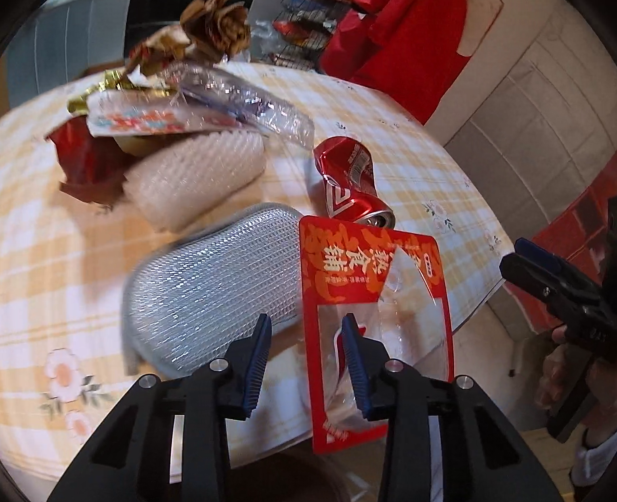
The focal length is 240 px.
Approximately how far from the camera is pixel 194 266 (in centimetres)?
14.5

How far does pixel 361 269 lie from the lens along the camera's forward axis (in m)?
0.148

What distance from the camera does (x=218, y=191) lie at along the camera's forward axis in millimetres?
173

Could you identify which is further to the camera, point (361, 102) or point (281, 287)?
point (361, 102)

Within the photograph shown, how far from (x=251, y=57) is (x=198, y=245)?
1.490m

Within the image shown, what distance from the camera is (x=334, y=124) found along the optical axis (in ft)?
1.144

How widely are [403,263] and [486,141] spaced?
38.46 inches

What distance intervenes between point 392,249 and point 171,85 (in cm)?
24.5

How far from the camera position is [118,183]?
0.130 meters

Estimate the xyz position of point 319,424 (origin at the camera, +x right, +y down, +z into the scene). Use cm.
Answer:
(0.6, 8.9, 10.4)

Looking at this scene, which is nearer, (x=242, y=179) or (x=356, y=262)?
(x=356, y=262)

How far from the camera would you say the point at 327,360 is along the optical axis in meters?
0.120

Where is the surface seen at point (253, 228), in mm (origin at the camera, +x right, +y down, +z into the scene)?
(-40, -16, 174)

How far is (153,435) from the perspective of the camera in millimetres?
43

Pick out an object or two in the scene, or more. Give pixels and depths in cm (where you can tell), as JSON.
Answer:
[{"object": "crushed red can", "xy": [346, 175], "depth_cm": 22.3}, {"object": "red snack packet", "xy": [370, 279], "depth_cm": 14.9}, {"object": "brown bin", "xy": [283, 481]}, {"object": "white foam net", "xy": [196, 183]}]

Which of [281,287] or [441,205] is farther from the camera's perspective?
[441,205]

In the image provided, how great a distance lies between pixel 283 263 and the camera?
17.0 centimetres

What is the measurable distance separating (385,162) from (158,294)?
0.342 m
